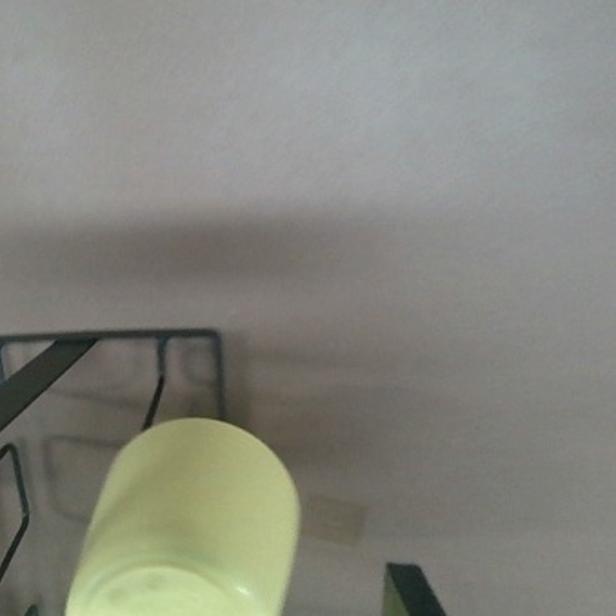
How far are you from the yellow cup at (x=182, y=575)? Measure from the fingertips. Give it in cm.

roughly 2.3 centimetres

